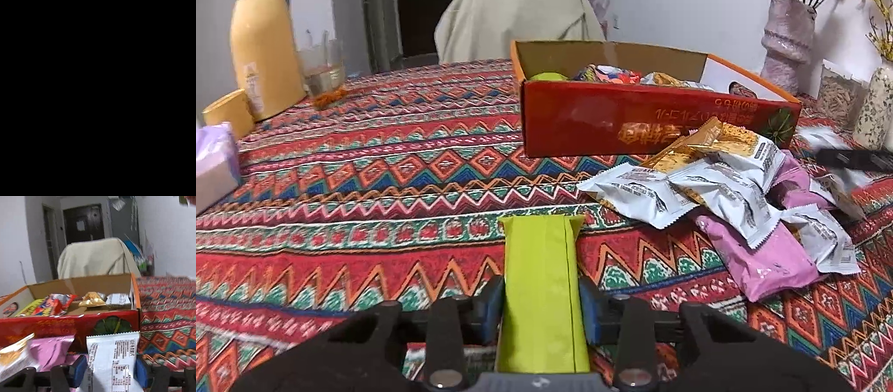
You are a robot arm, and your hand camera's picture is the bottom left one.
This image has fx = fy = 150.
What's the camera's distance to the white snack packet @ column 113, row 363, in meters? Around 0.118m
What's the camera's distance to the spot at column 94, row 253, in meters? Around 1.124m
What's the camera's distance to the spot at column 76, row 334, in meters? Around 0.211m
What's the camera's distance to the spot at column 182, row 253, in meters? Around 0.995m
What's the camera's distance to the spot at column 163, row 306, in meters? Around 0.339m
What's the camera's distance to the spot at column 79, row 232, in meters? Around 4.455m
